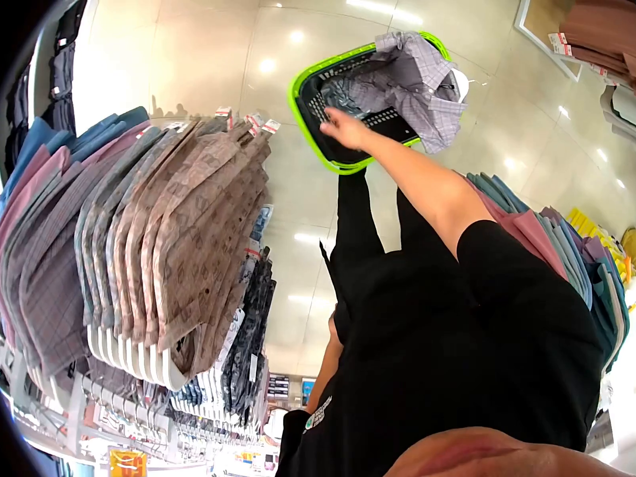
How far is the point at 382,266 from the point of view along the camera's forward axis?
616 mm

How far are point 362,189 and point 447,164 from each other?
23.72 inches

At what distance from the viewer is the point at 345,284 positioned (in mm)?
633

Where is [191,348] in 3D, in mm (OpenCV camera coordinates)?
(-258, 211, 404)

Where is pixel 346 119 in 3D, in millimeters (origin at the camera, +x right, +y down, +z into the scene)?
(59, -278, 521)

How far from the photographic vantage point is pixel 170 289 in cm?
28.2

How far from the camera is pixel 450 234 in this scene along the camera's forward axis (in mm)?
325

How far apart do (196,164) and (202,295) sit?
239mm

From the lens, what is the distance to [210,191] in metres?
0.35

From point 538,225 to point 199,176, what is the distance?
29.78 inches

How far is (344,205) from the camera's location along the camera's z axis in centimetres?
90.1

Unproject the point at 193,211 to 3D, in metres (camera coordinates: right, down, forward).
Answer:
(-0.173, -0.038, 0.307)

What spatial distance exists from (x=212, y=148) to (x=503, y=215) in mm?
738

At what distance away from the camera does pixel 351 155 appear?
29.22 inches

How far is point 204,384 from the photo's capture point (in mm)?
605

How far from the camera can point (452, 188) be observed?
33.3 cm
